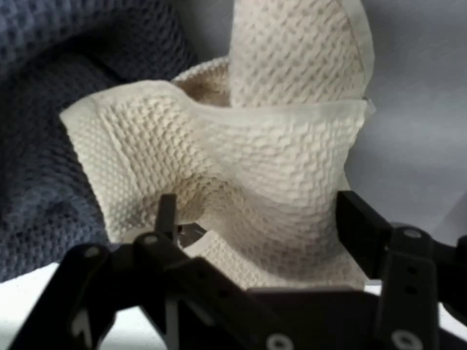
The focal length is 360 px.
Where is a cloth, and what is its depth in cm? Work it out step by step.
Location: (234, 137)
Edges: (73, 143), (352, 143)
Size in the image = 352 - 73 = 279 px
Actual size ~ 11.0 cm
Distance = focal length * actual size / size in the image = 360 * 11.0 / 279 = 14.2 cm
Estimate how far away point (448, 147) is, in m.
0.218
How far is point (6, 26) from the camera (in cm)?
11.2
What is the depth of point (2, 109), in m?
0.133
